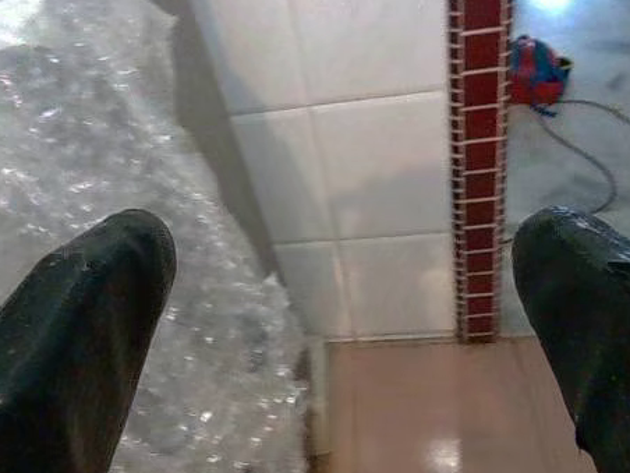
What distance separates the point at 535,292 from the camera, in cm?
~9.4 centimeters
Depth-wise, how much farther is the point at 469,396 than the point at 290,50, in cm?
~26.7 centimeters
Is the separation between the point at 586,309 and the camera under 10 centimeters? (yes/no)
yes
distance camera the point at 53,353
Give it in cm.
~6.2 centimeters
Is the point at 562,282 less than 4 centimeters away from where the picture was taken? (yes/no)
no
